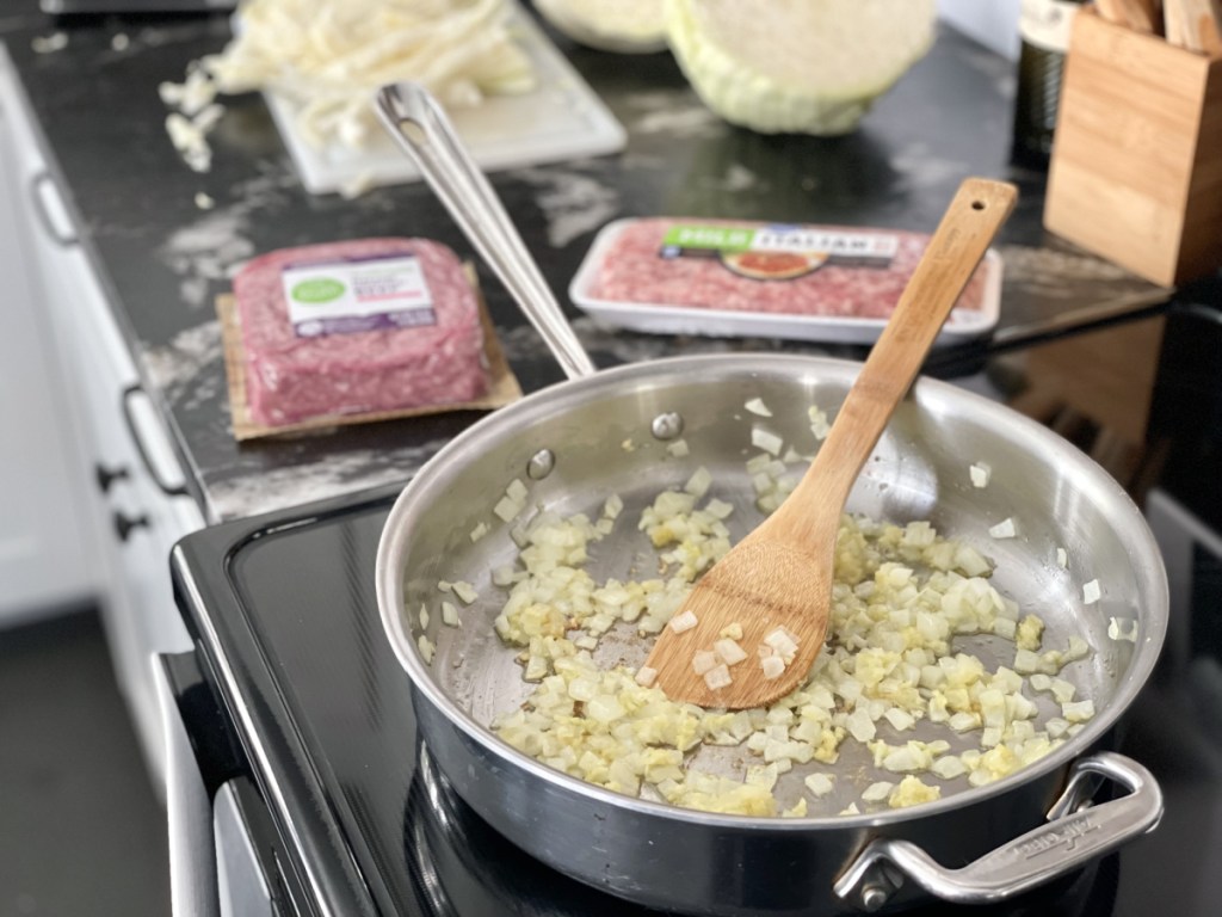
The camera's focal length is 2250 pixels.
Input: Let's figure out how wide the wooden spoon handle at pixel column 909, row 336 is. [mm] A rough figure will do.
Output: 20mm
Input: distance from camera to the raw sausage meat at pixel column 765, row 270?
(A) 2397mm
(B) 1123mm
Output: B
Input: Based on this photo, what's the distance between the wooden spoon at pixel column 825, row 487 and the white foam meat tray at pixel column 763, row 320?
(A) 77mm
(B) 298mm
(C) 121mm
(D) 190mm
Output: D
